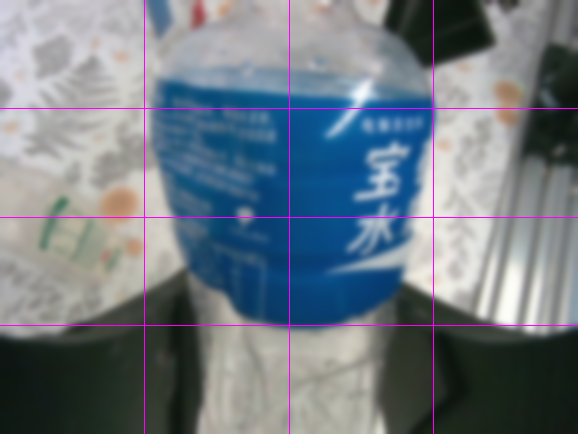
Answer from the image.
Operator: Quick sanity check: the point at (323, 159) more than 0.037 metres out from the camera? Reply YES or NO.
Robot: YES
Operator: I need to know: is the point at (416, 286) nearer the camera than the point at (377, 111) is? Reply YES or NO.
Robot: NO
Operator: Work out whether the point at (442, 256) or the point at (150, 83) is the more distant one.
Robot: point at (150, 83)
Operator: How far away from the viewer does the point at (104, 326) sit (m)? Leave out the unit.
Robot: 0.075
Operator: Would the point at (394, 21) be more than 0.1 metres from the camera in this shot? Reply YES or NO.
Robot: YES
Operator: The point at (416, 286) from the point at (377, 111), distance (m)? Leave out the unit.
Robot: 0.336
